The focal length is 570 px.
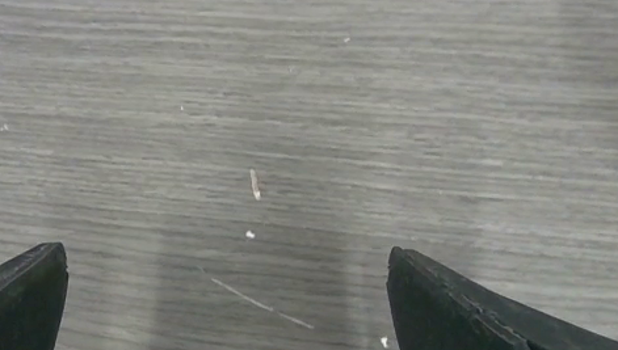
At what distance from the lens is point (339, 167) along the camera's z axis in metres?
0.20

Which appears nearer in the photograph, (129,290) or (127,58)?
(129,290)

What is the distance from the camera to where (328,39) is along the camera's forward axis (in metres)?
0.21

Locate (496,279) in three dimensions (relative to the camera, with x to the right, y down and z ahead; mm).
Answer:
(58, 33, 186)

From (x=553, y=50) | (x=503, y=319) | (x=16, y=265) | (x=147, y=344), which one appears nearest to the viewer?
(x=503, y=319)

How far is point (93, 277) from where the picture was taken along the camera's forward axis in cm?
18.8

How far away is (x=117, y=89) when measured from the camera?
208 millimetres

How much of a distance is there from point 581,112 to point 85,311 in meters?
0.18

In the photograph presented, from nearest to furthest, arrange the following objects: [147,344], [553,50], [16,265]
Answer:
[16,265] → [147,344] → [553,50]

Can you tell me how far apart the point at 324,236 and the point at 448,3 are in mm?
96

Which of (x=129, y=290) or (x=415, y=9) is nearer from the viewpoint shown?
(x=129, y=290)

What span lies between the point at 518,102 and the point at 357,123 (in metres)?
0.05

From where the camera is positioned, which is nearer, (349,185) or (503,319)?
(503,319)

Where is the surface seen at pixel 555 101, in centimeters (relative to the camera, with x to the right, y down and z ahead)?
(8.1, -2.4, 20.2)

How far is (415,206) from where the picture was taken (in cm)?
19.3

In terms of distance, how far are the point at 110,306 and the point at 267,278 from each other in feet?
0.18

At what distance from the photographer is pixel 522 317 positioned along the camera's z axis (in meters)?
0.10

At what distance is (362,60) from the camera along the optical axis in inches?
8.18

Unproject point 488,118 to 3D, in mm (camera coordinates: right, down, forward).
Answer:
(60, -19, 201)

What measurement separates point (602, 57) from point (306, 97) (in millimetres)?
100

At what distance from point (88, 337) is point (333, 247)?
8.8cm

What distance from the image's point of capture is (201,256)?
0.19 meters

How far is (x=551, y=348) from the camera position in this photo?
0.277 feet
